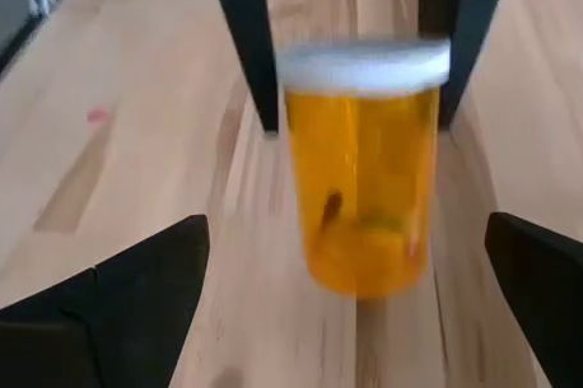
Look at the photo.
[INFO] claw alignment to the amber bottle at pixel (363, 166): Right by 4 millimeters, up by 11 millimeters
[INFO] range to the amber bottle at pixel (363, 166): 122 millimeters
